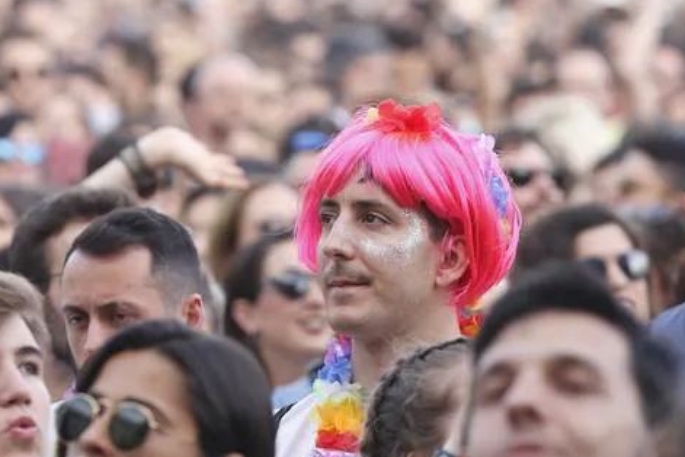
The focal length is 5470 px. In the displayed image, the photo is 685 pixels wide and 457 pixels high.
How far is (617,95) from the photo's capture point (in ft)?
97.2

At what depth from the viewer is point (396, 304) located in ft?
37.8

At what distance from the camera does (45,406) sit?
10.5m

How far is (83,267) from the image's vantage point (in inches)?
482

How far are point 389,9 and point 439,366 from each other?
3553 centimetres

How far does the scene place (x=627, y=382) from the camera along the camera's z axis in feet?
25.3

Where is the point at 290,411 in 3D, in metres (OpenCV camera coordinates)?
(-0.11, 0.40, 11.87)

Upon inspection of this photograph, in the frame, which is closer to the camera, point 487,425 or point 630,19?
point 487,425

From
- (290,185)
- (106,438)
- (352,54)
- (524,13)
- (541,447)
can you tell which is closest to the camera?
(541,447)

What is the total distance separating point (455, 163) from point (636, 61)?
1871 cm

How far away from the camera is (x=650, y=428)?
7.69m

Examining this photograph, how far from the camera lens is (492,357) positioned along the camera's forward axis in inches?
304

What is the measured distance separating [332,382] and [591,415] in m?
4.16

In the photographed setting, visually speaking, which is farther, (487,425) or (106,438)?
(106,438)

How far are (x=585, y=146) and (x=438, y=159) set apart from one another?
12752 millimetres

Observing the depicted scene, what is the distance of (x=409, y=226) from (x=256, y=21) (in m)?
30.6

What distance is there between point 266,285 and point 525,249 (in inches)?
30.5

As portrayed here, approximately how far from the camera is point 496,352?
25.4 feet

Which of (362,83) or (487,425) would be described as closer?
(487,425)

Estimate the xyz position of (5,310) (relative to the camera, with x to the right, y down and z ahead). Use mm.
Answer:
(-648, 158, 10492)

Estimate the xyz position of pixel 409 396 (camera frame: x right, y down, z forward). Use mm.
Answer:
(122, 306, 9943)

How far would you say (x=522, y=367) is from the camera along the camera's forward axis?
762 cm

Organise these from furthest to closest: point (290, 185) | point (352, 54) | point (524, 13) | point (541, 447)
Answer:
point (524, 13) → point (352, 54) → point (290, 185) → point (541, 447)
